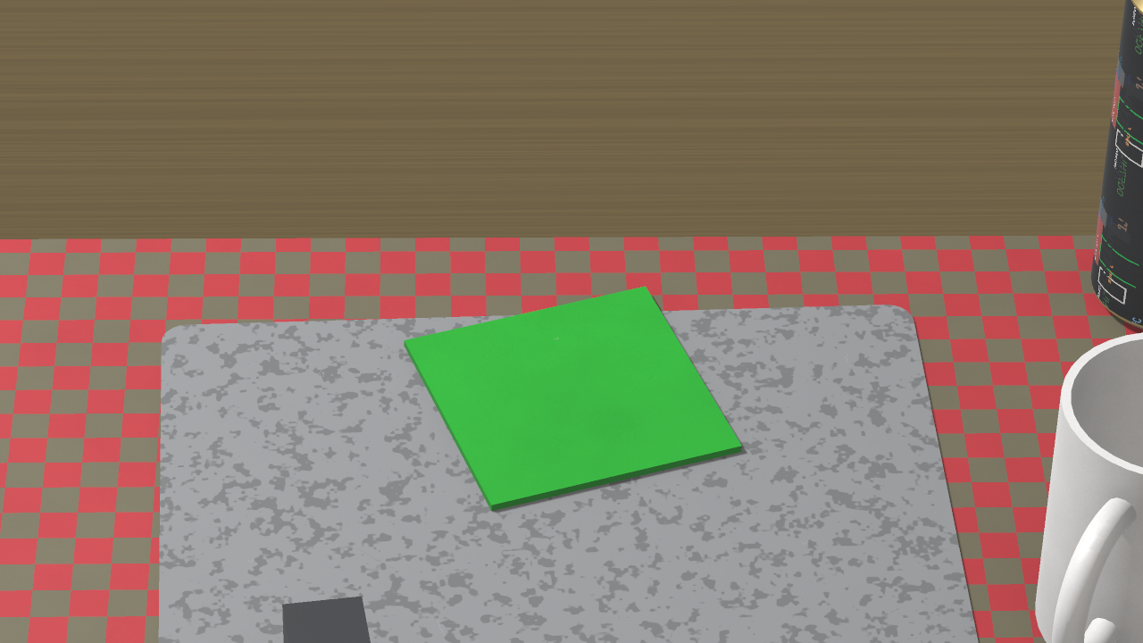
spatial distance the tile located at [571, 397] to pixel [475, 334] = 5 cm
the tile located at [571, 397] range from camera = 144 cm
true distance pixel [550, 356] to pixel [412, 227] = 52 cm
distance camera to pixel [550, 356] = 146 cm
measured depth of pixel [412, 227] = 197 cm
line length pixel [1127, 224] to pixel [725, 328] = 14 cm
